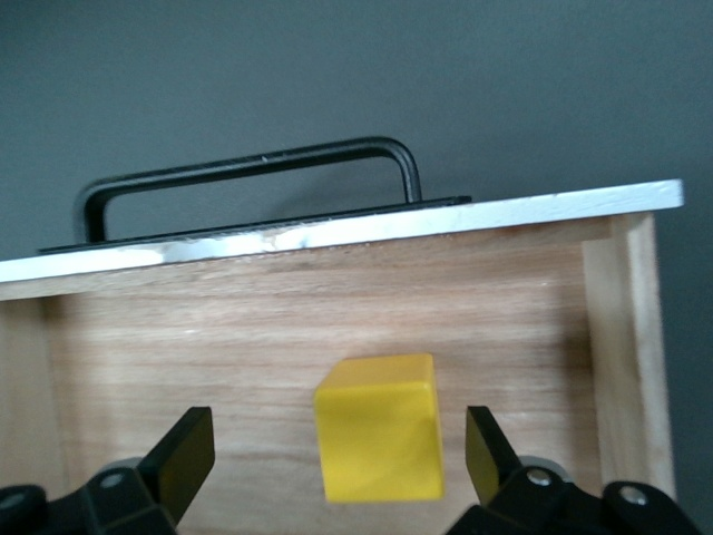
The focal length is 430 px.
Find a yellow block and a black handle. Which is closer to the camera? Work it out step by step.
Yellow block: pixel (374, 404), depth ≈ 17.0 cm
Black handle: pixel (90, 206), depth ≈ 20.4 cm
Comparison: 17.0 < 20.4
Closer to the camera: yellow block
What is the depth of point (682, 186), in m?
0.289
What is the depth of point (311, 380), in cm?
22.6
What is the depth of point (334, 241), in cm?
15.1
